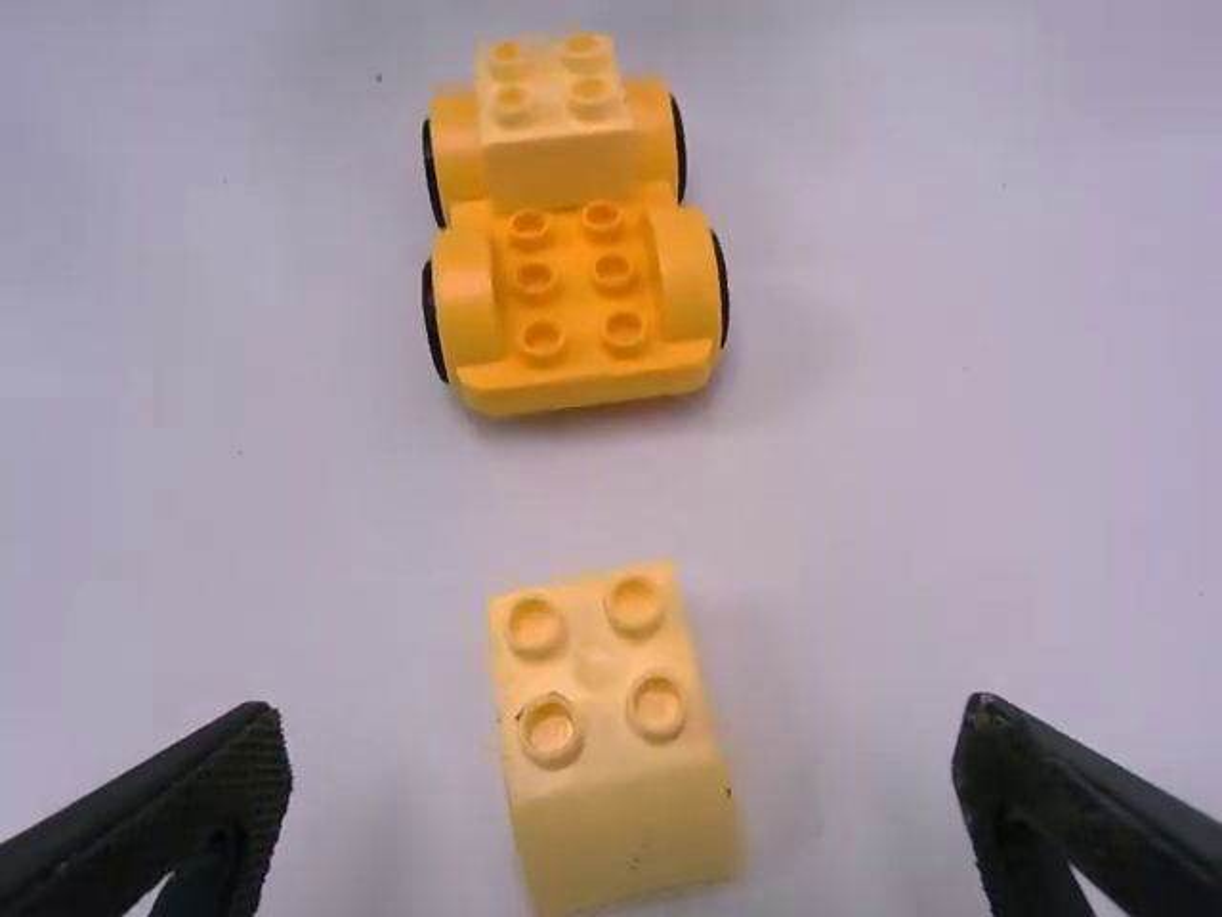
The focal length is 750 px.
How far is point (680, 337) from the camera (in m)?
0.149
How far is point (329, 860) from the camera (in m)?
0.121
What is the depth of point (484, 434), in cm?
16.3
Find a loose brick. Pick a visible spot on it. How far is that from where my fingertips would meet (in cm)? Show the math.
Where the fingertips would meet: pixel (618, 742), depth: about 9.5 cm
Loose brick: pixel (606, 736), depth: about 11.1 cm
Forward = object depth - fingertip depth = 11.1 - 9.5 = 1.6 cm
Right of the fingertips: about -0.2 cm
Down from the fingertips: about 0.5 cm
Total distance = sqrt(forward^2 + right^2 + down^2) = sqrt(1.6^2 + (-0.2)^2 + 0.5^2) = 1.7 cm
